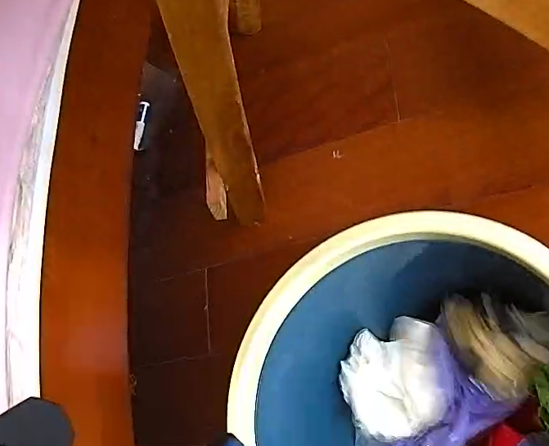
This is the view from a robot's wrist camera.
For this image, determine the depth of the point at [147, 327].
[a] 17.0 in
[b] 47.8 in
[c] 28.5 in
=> c
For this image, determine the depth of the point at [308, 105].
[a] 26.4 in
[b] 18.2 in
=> a
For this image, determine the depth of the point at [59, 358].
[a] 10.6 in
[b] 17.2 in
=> b
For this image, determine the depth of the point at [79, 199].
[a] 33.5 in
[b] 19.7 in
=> b
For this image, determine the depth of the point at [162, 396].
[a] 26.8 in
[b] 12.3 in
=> a
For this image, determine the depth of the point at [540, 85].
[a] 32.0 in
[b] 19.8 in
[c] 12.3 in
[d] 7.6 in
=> b
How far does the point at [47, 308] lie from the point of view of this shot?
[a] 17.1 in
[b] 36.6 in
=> a
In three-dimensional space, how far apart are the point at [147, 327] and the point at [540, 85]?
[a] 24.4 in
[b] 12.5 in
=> a
